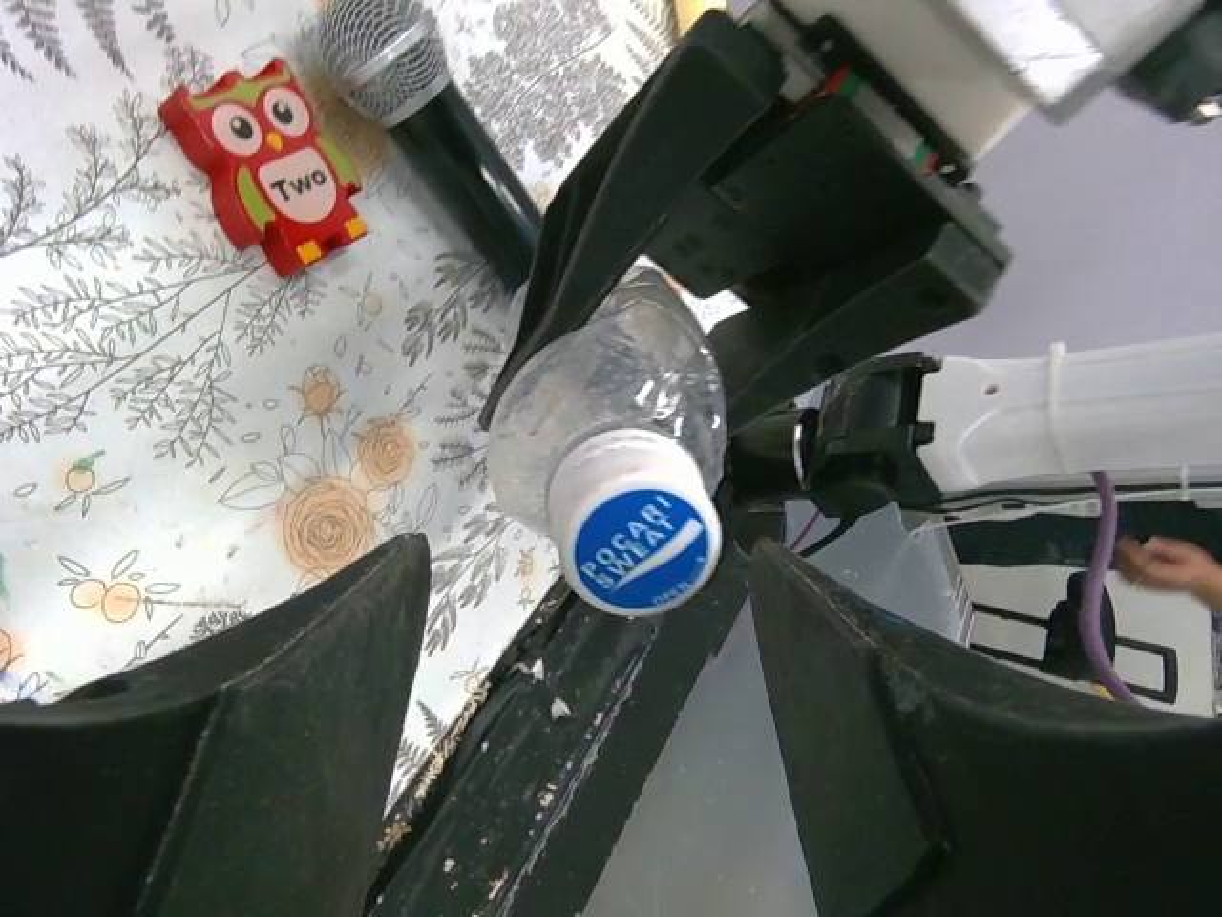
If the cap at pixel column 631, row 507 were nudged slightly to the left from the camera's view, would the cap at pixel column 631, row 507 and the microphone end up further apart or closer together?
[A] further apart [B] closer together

[B] closer together

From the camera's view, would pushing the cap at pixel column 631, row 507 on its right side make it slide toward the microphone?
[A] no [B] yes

[B] yes

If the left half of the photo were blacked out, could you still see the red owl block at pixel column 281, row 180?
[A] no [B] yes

[A] no

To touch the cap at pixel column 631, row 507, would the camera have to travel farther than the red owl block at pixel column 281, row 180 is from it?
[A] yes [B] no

[B] no

